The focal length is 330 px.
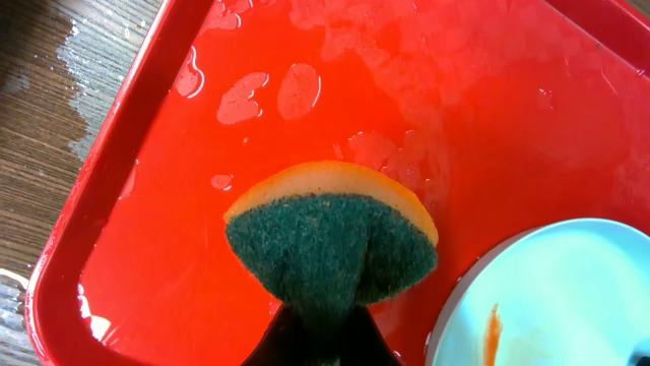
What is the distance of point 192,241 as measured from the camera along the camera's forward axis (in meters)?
0.164

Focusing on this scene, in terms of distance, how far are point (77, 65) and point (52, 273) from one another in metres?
0.094

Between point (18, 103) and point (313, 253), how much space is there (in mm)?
161

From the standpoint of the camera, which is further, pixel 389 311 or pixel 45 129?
pixel 389 311

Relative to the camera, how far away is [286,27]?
16.5cm

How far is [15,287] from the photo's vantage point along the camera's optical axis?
15.1 centimetres

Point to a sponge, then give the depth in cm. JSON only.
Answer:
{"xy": [330, 244], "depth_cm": 7.3}

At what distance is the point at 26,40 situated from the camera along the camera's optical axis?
14.5 centimetres

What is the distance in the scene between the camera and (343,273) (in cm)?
7.3

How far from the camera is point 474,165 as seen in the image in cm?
19.1

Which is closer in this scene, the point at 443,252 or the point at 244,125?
the point at 244,125

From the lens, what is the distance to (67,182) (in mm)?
152

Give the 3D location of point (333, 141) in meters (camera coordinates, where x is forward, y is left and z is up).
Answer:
(0.174, -0.004, 0.022)

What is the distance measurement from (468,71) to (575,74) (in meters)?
0.073

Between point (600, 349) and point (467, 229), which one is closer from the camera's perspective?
point (467, 229)

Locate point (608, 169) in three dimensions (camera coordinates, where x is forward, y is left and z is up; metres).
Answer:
(0.209, -0.181, 0.009)

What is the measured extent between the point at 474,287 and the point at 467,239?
0.093 feet

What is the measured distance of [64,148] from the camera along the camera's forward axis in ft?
0.494
